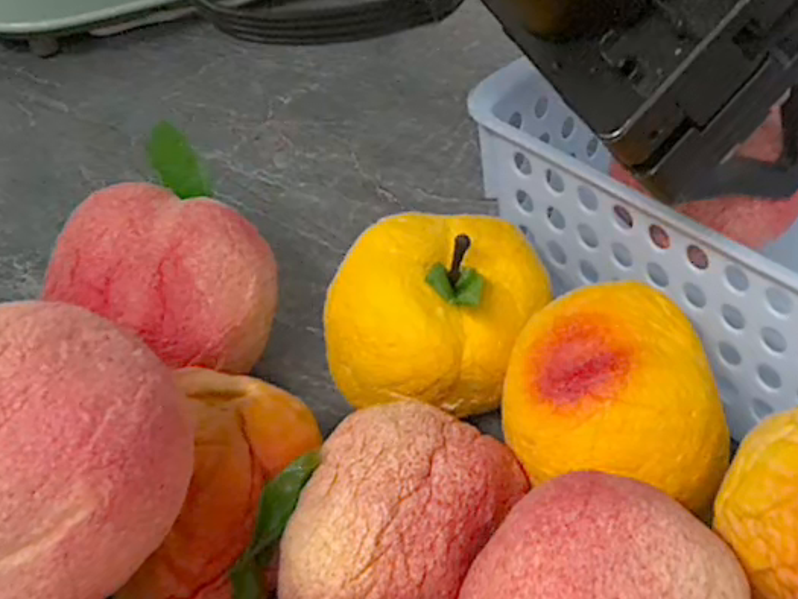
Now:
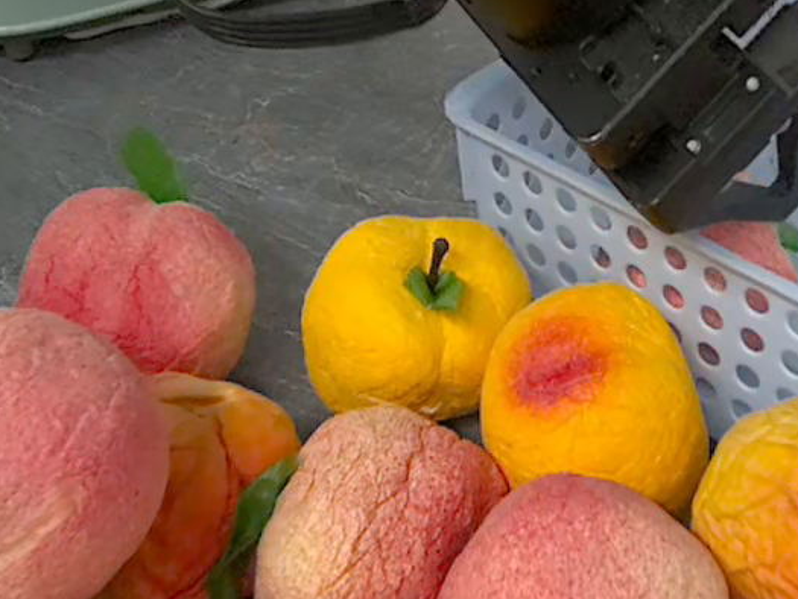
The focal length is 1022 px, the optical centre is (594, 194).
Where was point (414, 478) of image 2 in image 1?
[436, 473]
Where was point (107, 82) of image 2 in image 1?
[130, 78]
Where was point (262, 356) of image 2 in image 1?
[284, 352]
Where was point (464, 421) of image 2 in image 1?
[486, 418]
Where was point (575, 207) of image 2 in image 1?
[597, 205]
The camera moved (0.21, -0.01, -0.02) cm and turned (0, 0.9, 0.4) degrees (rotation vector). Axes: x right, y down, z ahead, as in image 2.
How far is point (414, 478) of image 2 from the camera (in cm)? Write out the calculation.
Match in image 1: (436, 473)
Lens distortion: small, but non-square pixels can throw off triangulation
Depth ~ 26.9 cm
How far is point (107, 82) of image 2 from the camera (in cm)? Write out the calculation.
Match in image 1: (130, 78)
Lens distortion: small
Corrected for the turn = (130, 78) rotated by (0, -0.9, -0.4) degrees = (110, 80)
Parallax in x = 110 - 107 = 3 px, too small to triangulate
Depth ~ 52.5 cm
